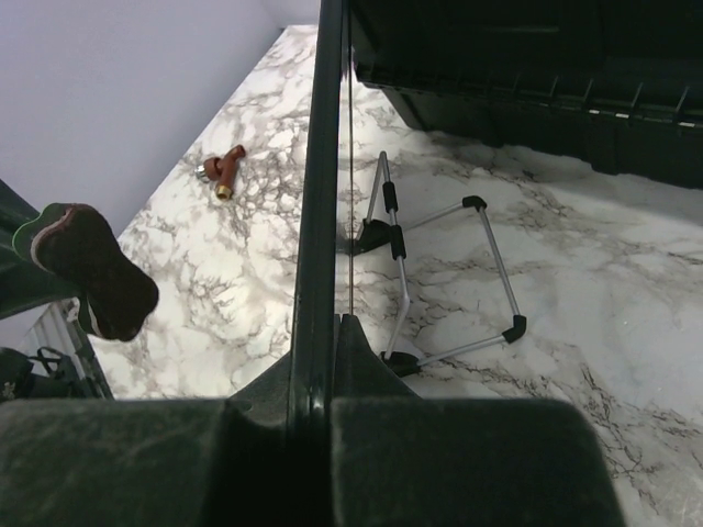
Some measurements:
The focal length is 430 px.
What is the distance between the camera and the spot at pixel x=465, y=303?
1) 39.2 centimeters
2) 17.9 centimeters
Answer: 1
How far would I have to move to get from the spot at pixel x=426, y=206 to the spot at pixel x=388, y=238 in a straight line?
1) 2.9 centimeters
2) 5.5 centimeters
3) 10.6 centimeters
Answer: 2
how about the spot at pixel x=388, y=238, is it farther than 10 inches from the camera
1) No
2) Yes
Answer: 2
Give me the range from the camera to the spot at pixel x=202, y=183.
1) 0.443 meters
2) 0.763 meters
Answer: 2
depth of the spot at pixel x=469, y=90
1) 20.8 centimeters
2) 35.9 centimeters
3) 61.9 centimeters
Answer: 2
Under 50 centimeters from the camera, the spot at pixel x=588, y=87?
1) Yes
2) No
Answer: 1
